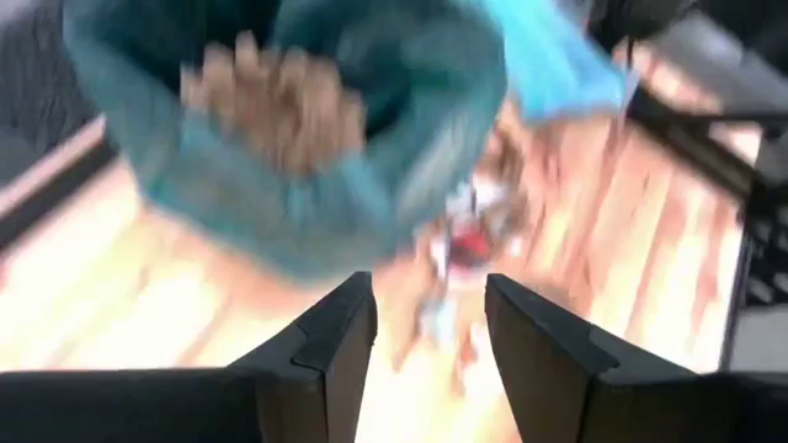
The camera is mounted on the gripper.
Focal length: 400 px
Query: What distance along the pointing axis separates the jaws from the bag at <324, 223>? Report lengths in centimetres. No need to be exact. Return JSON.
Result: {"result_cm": 9}
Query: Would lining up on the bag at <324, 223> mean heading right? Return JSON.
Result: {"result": false}
